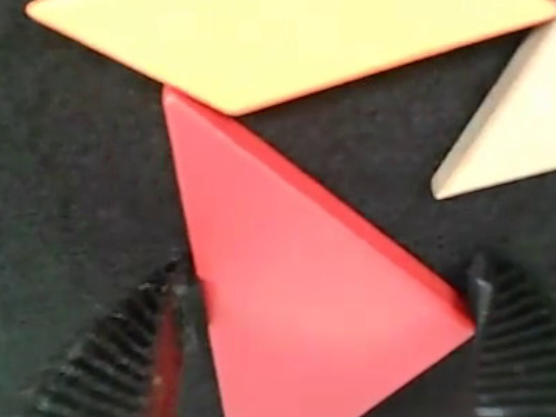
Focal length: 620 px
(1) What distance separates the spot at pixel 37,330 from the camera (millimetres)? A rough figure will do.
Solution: roughly 127 mm
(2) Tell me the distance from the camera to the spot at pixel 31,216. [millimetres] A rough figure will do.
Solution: roughly 114 mm
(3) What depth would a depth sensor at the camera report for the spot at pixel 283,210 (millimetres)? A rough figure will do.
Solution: roughly 104 mm
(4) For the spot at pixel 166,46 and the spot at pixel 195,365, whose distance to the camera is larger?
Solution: the spot at pixel 195,365
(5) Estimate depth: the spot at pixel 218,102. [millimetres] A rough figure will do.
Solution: roughly 96 mm
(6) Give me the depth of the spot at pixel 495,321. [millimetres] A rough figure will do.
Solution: roughly 100 mm
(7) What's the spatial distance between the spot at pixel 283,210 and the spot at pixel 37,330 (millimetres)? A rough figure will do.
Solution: roughly 60 mm
